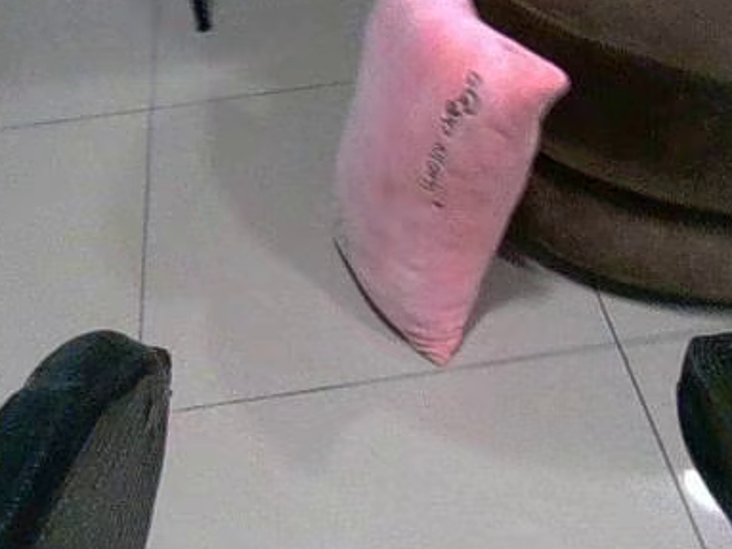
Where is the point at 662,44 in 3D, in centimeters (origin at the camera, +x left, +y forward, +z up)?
(-26.1, 68.7, 20.2)

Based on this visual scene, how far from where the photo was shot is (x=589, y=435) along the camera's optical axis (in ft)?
2.712

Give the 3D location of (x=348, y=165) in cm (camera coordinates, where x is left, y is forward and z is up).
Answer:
(1.9, 87.1, 12.1)

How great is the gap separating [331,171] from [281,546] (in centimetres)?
54.7

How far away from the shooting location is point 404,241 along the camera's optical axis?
32.53 inches

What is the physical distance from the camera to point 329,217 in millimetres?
1057

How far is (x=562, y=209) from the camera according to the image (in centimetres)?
89.6

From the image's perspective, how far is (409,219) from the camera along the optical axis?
0.804m

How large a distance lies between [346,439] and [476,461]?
143 millimetres

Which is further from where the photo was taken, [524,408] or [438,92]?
[524,408]

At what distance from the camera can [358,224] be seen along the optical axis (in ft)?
2.900

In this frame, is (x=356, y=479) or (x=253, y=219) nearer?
(x=356, y=479)

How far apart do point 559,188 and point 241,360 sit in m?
0.418

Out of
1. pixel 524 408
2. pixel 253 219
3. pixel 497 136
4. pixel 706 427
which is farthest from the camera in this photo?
pixel 253 219

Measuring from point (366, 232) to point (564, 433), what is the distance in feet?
1.018

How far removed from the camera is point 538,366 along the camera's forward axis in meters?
0.883

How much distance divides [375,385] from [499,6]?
1.396 feet

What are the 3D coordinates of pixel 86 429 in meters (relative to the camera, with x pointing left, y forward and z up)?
(0.026, 0.072, -0.015)

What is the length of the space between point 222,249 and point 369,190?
27.8cm

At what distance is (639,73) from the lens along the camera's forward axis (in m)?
0.706

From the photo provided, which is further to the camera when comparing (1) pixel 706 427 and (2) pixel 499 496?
(2) pixel 499 496

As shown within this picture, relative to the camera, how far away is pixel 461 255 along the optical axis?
814 millimetres

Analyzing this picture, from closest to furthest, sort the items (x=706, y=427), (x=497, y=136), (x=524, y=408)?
(x=706, y=427)
(x=497, y=136)
(x=524, y=408)
